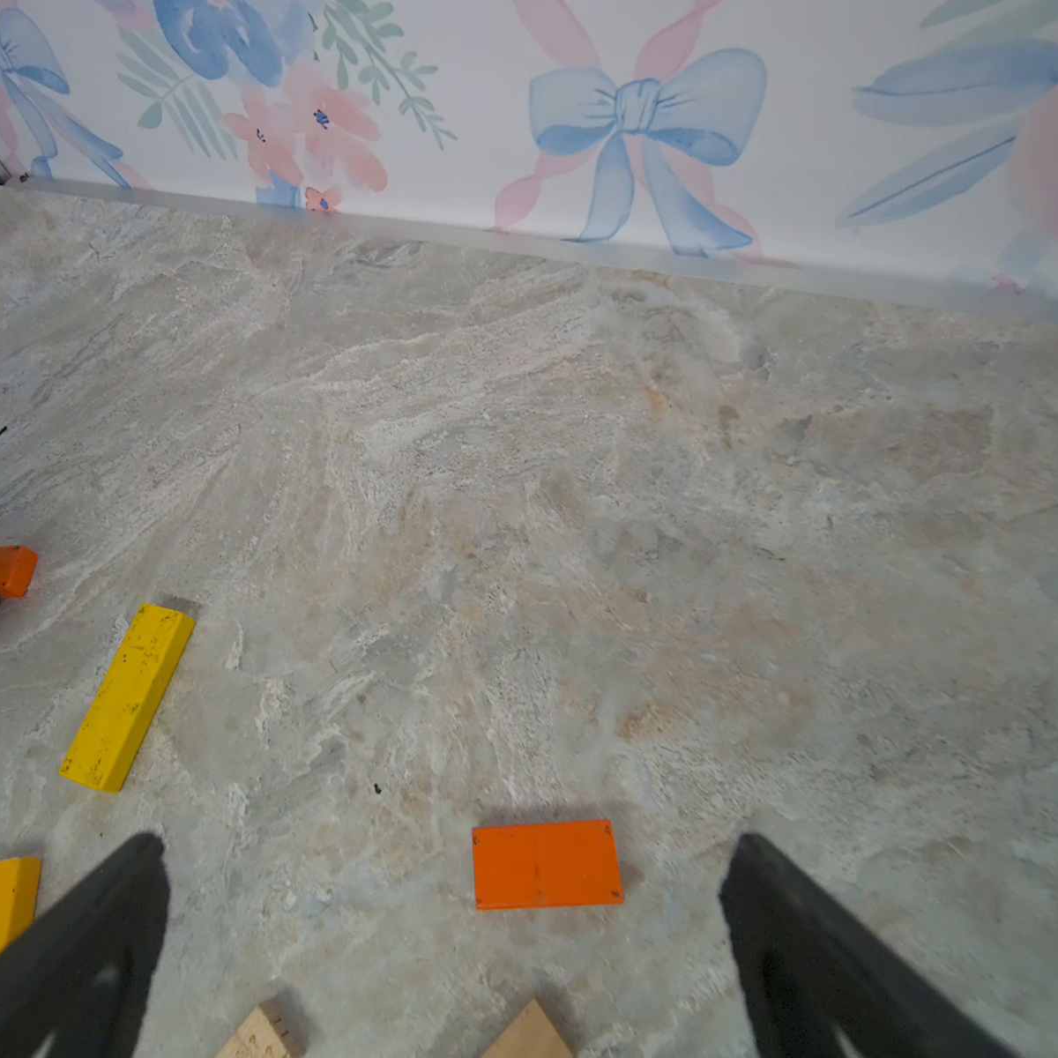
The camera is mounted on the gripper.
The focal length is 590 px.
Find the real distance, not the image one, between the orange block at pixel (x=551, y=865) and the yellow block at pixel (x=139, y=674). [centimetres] Going straight from the orange block at pixel (x=551, y=865) to the yellow block at pixel (x=139, y=674) covers 23.0 centimetres.
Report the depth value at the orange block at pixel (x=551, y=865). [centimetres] In camera coordinates, the orange block at pixel (x=551, y=865) has a depth of 25.0 centimetres.
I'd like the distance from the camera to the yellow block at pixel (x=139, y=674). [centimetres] The z-distance from the camera to the yellow block at pixel (x=139, y=674) is 32.0 centimetres.
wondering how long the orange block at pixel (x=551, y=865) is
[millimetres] The length of the orange block at pixel (x=551, y=865) is about 60 millimetres.
